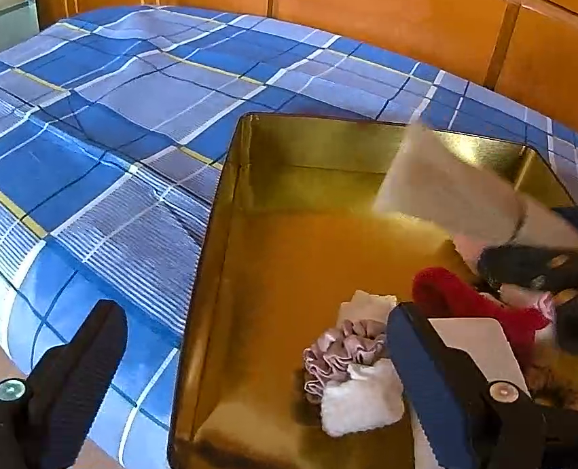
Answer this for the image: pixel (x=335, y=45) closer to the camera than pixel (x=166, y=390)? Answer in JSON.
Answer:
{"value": false}
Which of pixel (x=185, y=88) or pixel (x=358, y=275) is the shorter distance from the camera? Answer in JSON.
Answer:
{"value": "pixel (x=358, y=275)"}
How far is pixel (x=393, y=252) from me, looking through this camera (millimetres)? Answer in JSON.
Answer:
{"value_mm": 303}
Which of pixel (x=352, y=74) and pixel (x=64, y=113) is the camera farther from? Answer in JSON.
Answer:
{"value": "pixel (x=352, y=74)"}
